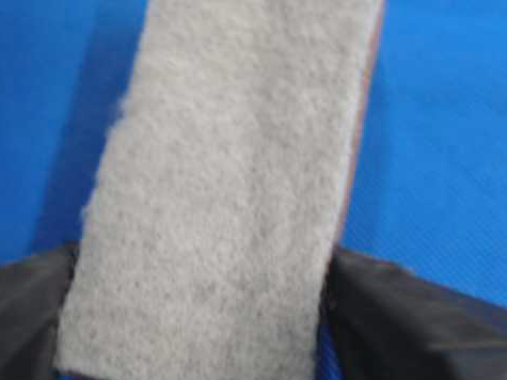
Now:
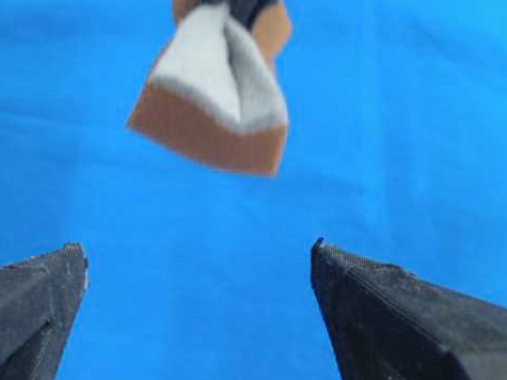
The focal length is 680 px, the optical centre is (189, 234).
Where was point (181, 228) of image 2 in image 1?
out of view
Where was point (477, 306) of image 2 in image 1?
on the gripper
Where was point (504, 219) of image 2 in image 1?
out of view
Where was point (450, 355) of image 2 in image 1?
on the gripper
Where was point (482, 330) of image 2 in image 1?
on the gripper
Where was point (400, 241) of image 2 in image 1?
out of view
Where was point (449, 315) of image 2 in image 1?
on the gripper
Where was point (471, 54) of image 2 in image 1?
out of view
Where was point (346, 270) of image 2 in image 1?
on the gripper
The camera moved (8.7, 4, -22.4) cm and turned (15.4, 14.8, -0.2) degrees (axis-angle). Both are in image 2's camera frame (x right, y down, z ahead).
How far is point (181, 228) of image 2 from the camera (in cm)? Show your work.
Same point in image 1: out of view, so can't triangulate
Estimated depth: about 37.8 cm
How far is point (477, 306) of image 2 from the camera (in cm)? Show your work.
Same point in image 1: it moves with the camera, so can't triangulate
Estimated depth: about 11.1 cm
